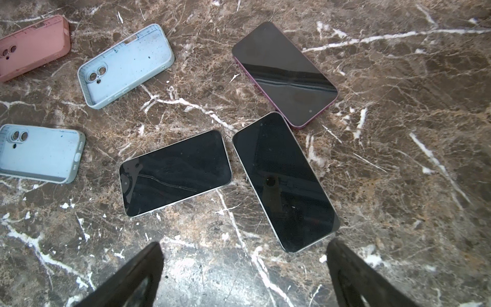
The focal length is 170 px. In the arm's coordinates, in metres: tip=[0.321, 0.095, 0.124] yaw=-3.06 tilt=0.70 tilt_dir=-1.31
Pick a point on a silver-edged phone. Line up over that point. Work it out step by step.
Silver-edged phone: at (175, 173)
Going straight down, the gripper lands at: (258, 219)
Error right in the image ≈ -0.105 m
Error up in the image ≈ 0.053 m
Image right, in the arm's axes = (cos(yaw), sin(yaw)) = (cos(-3.06), sin(-3.06)) = (-0.997, -0.082)
Image up, in the arm's axes = (-sin(yaw), cos(yaw)) = (0.082, -0.997)
Move = error right · image right + error up · image up = -0.105 · (-0.997, -0.082) + 0.053 · (0.082, -0.997) = (0.109, -0.044) m
Target = tip + move = (0.321, 0.095) + (0.109, -0.044) = (0.430, 0.051) m
Distance to move = √(0.109² + (-0.044)²) = 0.118 m
Lined up before the move (within 0.02 m)? 0.118 ≥ 0.02, so no
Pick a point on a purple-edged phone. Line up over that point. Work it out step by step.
Purple-edged phone: at (284, 73)
Going straight down, the gripper lands at: (258, 219)
Error right in the image ≈ 0.040 m
Error up in the image ≈ 0.169 m
Image right, in the arm's axes = (cos(yaw), sin(yaw)) = (cos(-3.06), sin(-3.06)) = (-0.997, -0.082)
Image up, in the arm's axes = (-sin(yaw), cos(yaw)) = (0.082, -0.997)
Move = error right · image right + error up · image up = 0.040 · (-0.997, -0.082) + 0.169 · (0.082, -0.997) = (-0.026, -0.172) m
Target = tip + move = (0.321, 0.095) + (-0.026, -0.172) = (0.295, -0.077) m
Distance to move = √((-0.026)² + (-0.172)²) = 0.174 m
Lined up before the move (within 0.02 m)? 0.174 ≥ 0.02, so no
